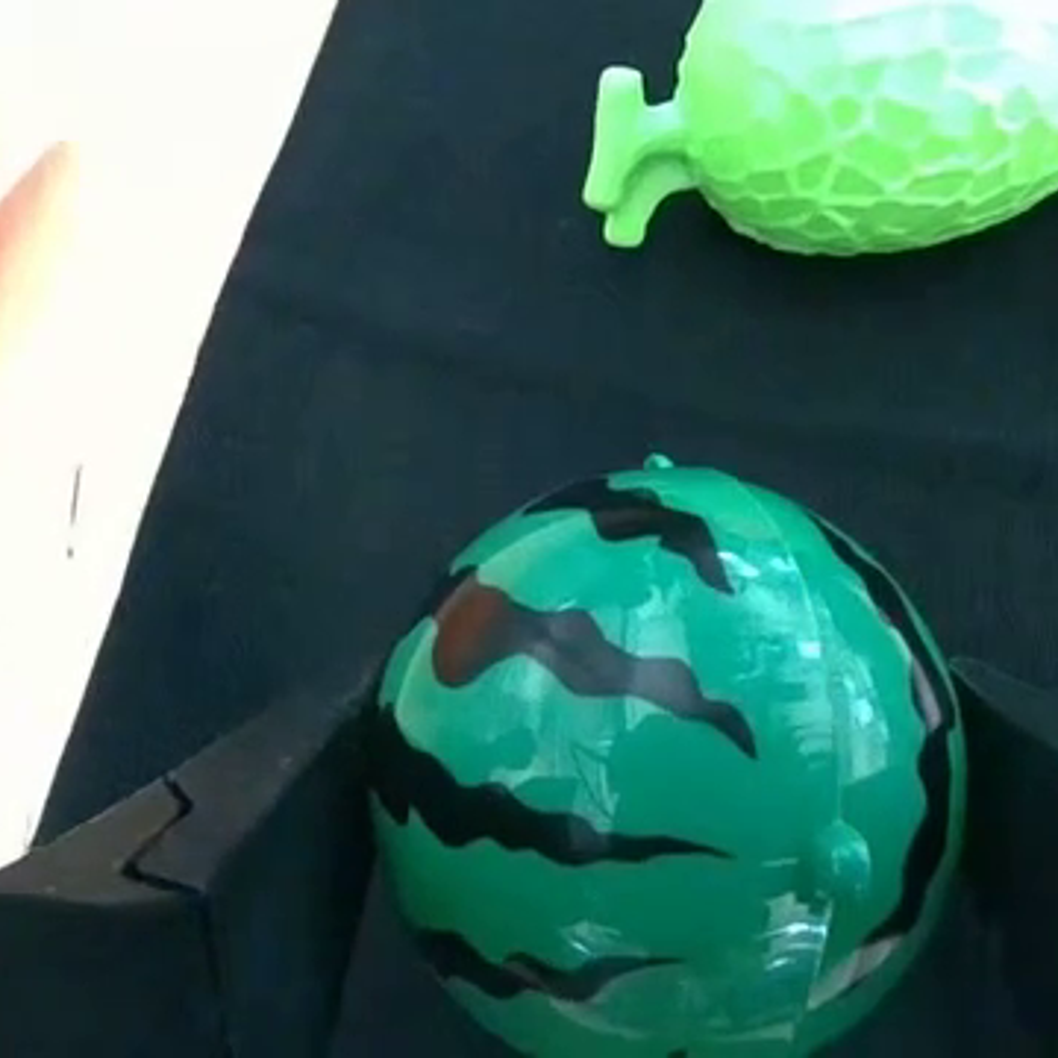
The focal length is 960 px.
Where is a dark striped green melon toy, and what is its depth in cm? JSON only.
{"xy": [665, 733], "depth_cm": 7.8}
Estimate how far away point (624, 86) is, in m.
0.13
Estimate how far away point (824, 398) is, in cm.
14.0
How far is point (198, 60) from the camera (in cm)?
15.8
